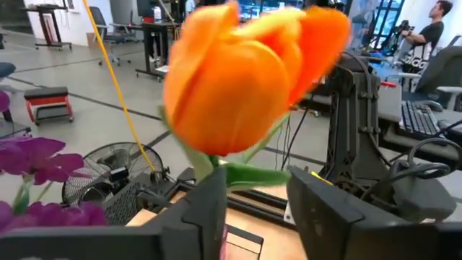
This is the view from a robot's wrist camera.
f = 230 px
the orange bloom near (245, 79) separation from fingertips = 2 inches.
